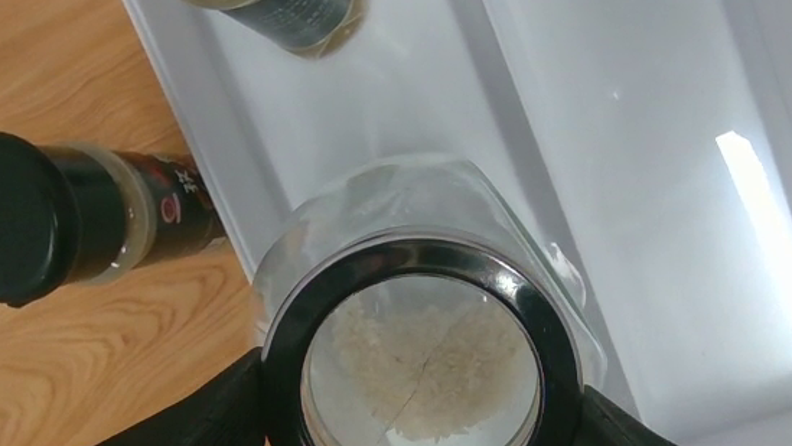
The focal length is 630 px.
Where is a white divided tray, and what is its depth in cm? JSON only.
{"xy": [743, 123], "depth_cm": 20.9}
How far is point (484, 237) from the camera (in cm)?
12.2
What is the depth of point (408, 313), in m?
0.13
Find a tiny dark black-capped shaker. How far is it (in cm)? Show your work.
Location: (46, 217)
Opposite edges: (49, 145), (87, 281)
Size in the image = √((87 - 49)² + (281 - 145)²) = 141 px
Real size ≈ 3.5 cm
Distance from the camera = focal length × real size / size in the image = 630 × 3.5 / 141 = 15.6 cm
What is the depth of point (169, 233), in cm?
19.1
